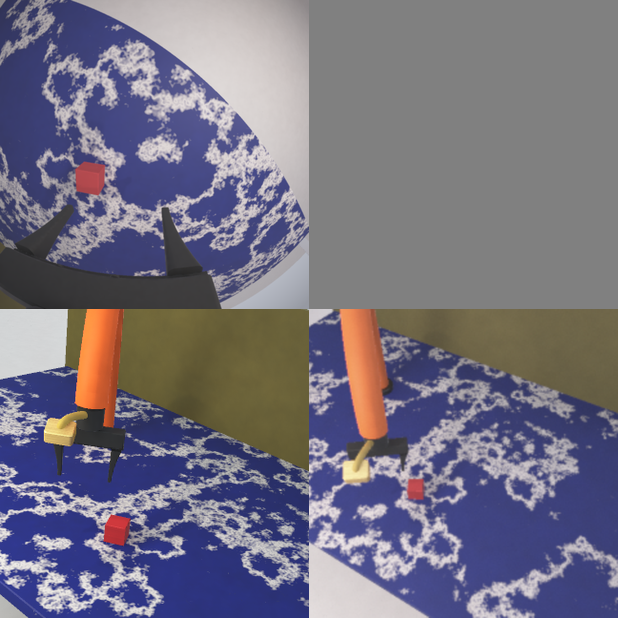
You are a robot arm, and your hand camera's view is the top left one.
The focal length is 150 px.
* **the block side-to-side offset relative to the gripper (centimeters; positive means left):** +6.5
